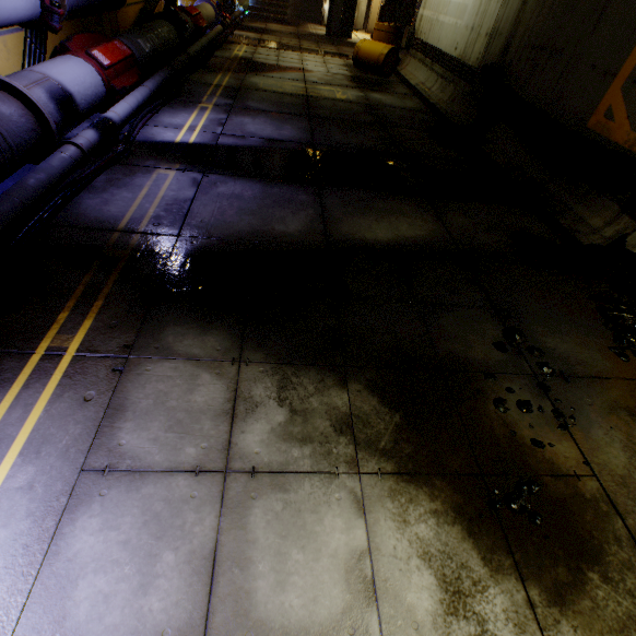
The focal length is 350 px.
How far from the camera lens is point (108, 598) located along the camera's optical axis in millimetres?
1511

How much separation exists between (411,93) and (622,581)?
10.6 metres

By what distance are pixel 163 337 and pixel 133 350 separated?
0.21 metres

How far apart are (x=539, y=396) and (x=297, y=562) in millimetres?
2044

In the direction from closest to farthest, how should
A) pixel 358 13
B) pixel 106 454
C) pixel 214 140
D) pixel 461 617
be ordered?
pixel 461 617 → pixel 106 454 → pixel 214 140 → pixel 358 13

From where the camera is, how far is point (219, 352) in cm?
249

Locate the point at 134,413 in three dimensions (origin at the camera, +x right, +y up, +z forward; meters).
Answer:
(-1.11, -0.57, 2.09)

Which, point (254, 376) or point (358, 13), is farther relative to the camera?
point (358, 13)

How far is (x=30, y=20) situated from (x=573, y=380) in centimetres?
725

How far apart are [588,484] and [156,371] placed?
9.17 feet

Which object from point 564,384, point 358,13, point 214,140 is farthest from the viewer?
point 358,13

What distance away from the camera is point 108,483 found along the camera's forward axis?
181 centimetres

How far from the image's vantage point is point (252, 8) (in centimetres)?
1717

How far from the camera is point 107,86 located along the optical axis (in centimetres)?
506

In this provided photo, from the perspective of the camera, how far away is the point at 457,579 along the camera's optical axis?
1.77 metres

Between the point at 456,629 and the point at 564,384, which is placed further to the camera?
the point at 564,384

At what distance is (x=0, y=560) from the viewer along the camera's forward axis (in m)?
1.54

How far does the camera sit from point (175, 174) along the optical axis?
14.1 ft

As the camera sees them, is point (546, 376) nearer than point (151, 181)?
Yes

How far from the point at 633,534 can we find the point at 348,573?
64.7 inches

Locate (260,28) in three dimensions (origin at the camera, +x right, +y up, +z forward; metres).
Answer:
(-2.55, 12.70, 14.83)

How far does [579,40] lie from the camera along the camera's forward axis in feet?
16.6

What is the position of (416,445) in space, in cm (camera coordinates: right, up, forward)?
(61, -79, 223)
